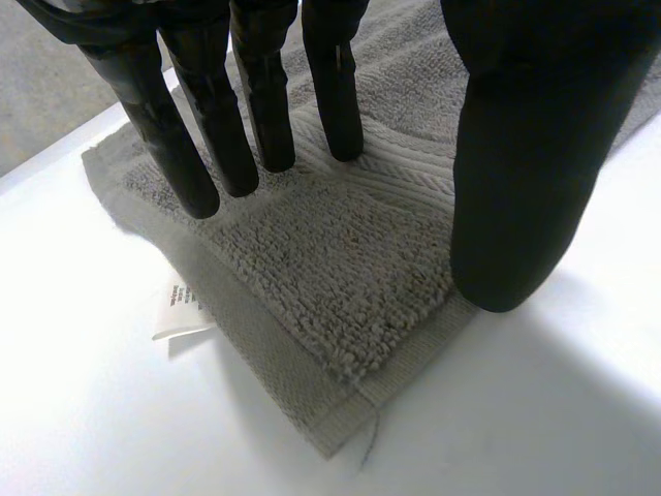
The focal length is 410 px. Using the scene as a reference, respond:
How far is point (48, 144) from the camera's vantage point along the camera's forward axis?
0.58m

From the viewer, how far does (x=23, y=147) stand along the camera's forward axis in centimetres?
57.2

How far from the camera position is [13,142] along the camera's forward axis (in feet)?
1.85

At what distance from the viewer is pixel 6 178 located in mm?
552

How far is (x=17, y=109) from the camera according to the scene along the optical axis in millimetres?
550

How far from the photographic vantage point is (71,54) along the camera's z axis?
549 mm

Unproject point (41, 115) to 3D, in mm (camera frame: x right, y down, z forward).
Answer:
(-407, -191, 564)

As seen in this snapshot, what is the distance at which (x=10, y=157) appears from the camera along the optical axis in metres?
0.57

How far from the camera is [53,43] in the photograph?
0.54 meters

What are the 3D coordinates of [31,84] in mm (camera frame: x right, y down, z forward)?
(-406, -227, 544)

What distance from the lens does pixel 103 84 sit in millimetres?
579
